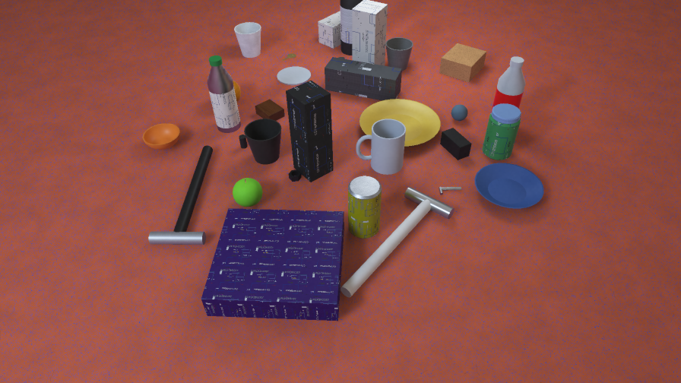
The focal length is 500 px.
- Please identify which of the point at [114, 373] and the mug near [385, 149] is nearest the camera.
- the point at [114, 373]
- What's the depth to the coaster near [293, 75]?
- 1.52m
- Quick one: depth of the box near [311, 129]?
- 1.08m
- Estimate how far from the lens the plate near [406, 112] is.
- 1.36m
- camera to the point at [25, 42] distance pls
- 1.71m
- Less than 2.4m between the lens and the point at [190, 257]?
- yes
- I want to know how far the point at [634, 202] is from the camera.
- 1.11m
